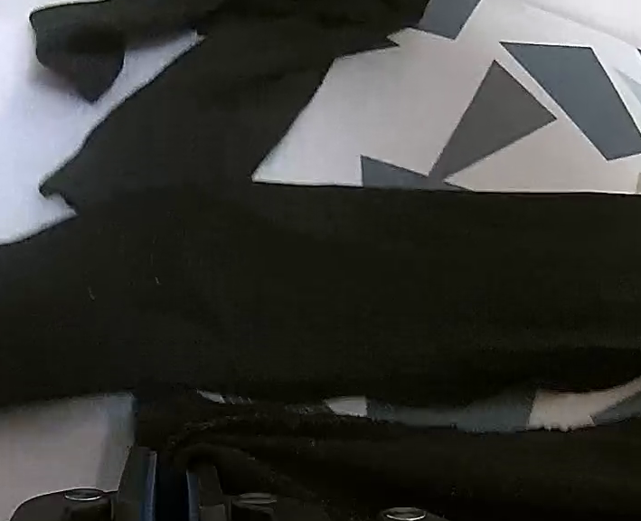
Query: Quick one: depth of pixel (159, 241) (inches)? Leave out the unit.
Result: 10.0
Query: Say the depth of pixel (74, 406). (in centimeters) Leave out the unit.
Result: 20.9
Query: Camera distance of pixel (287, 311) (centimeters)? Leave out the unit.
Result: 25.1
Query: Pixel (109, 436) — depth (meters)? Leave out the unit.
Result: 0.205
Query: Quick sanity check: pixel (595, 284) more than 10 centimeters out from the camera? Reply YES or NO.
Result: YES.
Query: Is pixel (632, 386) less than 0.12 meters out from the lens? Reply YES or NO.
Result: NO.
